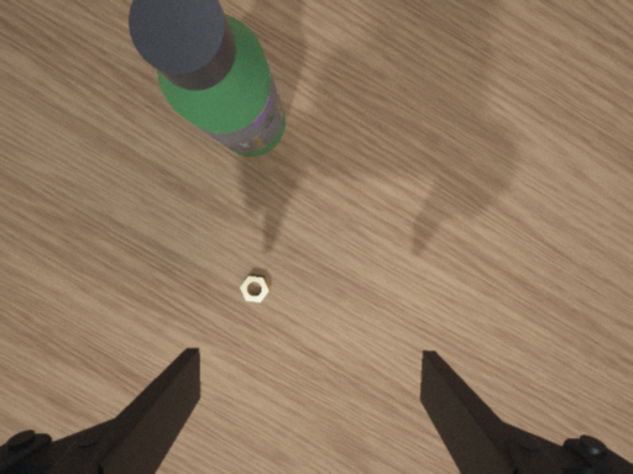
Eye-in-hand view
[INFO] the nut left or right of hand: Left.
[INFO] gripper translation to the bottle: Left by 33 mm, then up by 110 mm, then back by 8 mm.
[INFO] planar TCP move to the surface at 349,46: Right by 24 mm, then up by 168 mm.
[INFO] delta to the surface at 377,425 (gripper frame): Right by 46 mm, then down by 88 mm, then forward by 84 mm.
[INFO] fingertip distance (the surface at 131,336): 154 mm.
